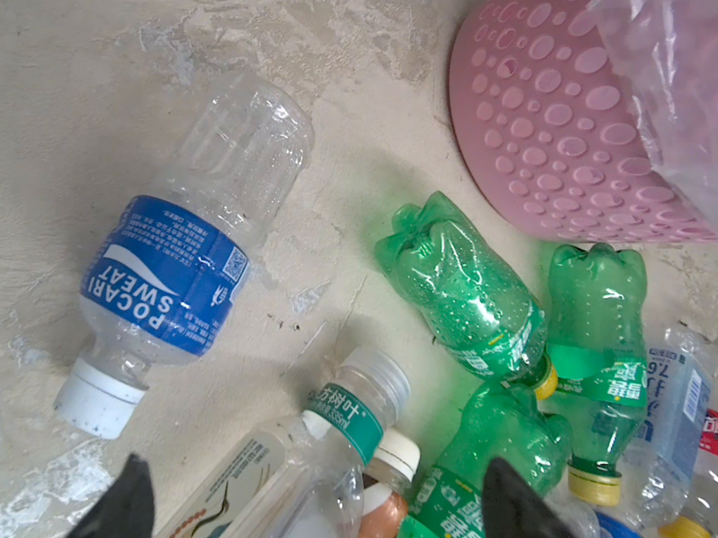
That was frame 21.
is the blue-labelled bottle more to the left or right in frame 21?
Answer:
left
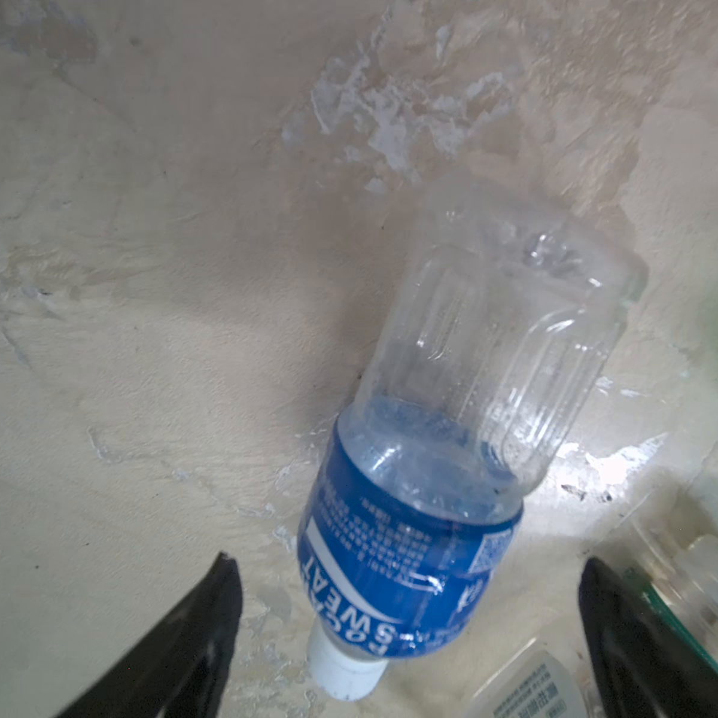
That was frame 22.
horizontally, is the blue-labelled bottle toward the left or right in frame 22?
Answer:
right
